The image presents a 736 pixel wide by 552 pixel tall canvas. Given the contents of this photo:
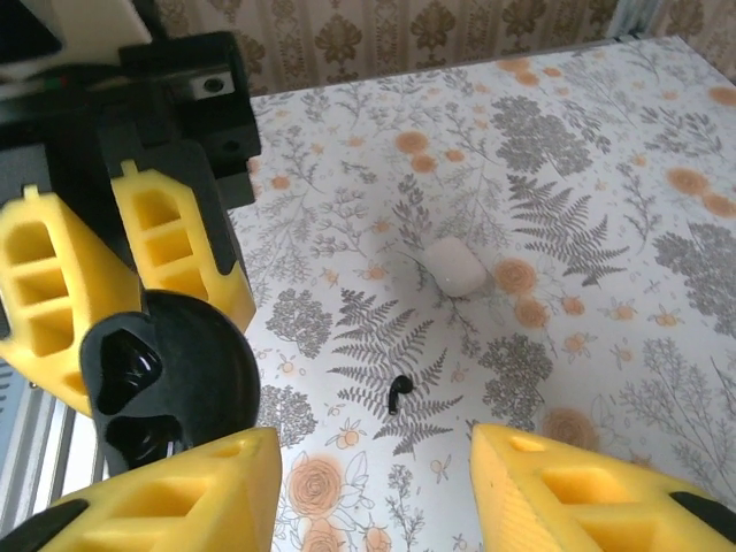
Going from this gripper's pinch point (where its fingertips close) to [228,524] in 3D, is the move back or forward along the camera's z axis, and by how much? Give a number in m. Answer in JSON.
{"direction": "back", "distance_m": 0.030}

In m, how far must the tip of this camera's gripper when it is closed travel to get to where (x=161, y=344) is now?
0.052

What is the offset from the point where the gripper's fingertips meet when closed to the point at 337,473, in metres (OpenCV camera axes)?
(-0.026, 0.111, 0.239)

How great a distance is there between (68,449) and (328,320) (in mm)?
230

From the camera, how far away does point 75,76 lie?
12.5cm

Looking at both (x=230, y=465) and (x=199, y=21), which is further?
(x=199, y=21)

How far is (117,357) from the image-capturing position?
0.108 metres

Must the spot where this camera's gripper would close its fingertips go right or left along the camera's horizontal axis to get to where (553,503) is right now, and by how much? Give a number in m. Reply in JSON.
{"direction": "right", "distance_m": 0.024}

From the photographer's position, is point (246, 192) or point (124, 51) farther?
point (246, 192)

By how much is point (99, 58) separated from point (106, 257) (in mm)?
58

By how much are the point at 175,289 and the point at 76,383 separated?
0.111ft

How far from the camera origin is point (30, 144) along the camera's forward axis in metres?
0.120

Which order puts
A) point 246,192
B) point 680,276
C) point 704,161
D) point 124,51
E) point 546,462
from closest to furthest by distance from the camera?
1. point 546,462
2. point 124,51
3. point 246,192
4. point 680,276
5. point 704,161

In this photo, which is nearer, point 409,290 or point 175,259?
point 175,259

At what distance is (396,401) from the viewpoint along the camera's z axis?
360 mm

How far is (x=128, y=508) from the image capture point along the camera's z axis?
6.3 centimetres

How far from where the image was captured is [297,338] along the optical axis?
39.8 cm

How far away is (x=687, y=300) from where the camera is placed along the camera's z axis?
0.400 m

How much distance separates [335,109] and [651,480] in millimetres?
580

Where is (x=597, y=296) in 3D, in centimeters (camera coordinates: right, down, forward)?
(20.6, 1.9, 40.7)

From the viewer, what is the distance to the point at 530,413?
1.148 feet

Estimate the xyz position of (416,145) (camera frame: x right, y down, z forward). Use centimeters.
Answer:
(5.4, -15.6, 53.7)

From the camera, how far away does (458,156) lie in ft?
1.710

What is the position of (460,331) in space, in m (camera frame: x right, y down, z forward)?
(0.078, 0.049, 0.394)

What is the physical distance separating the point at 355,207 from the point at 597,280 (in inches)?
9.81

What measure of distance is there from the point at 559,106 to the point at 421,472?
0.477 metres

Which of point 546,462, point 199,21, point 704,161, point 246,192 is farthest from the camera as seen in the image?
point 199,21
